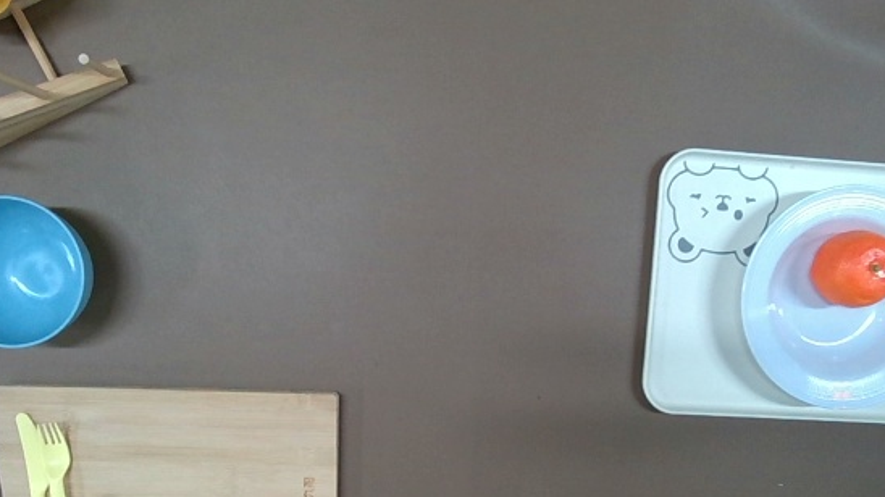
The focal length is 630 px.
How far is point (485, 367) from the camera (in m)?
0.632
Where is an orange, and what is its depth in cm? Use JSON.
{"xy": [855, 270], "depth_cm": 58.0}
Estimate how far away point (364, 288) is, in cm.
62.0
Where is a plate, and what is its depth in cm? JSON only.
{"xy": [809, 347], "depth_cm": 64.3}
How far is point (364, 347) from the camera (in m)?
0.624
